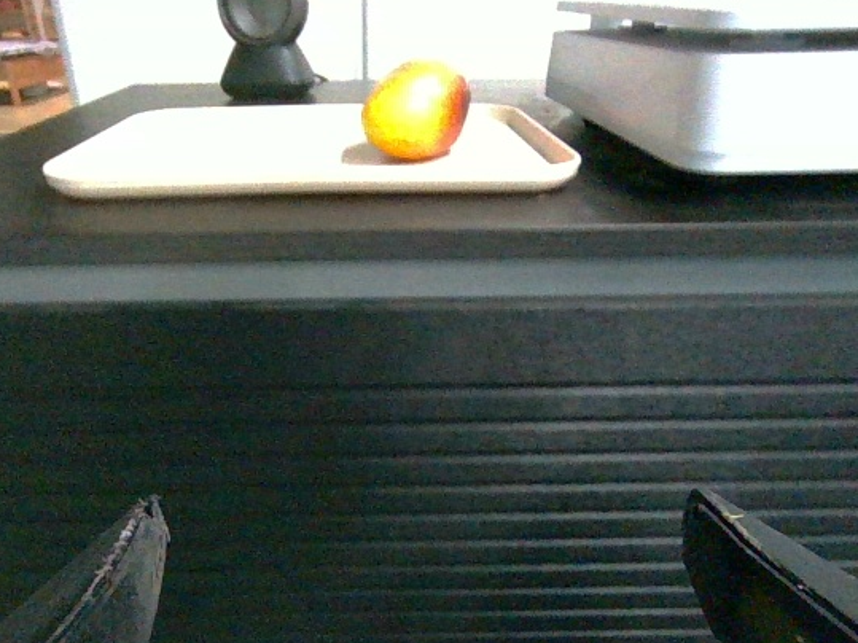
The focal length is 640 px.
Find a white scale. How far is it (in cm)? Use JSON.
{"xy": [709, 91], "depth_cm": 30.0}
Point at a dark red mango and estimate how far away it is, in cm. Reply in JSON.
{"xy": [416, 110], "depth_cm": 38.1}
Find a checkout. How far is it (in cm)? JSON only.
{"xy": [349, 440], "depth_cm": 35.5}
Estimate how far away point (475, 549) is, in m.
0.394
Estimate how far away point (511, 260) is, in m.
0.310
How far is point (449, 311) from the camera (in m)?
0.318
